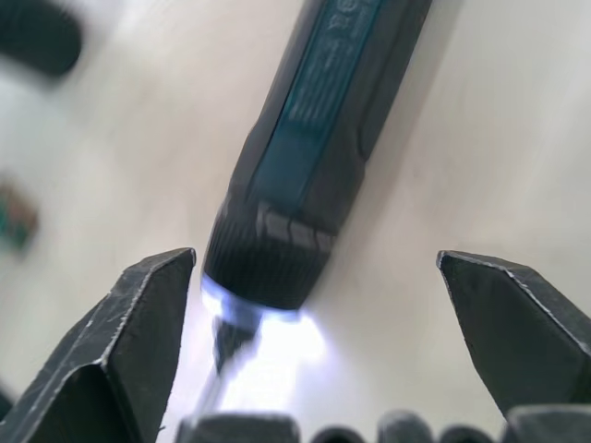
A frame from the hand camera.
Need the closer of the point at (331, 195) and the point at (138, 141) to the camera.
the point at (331, 195)
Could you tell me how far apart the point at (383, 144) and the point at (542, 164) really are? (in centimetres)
4.8 cm
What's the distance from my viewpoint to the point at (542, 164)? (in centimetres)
10.7 cm
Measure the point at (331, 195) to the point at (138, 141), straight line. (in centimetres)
10.7 cm
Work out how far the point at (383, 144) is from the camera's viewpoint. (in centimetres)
12.5 cm
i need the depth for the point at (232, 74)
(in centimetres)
15.5 cm
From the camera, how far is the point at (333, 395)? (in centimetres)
12.2 cm
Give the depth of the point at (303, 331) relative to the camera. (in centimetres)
12.7 cm
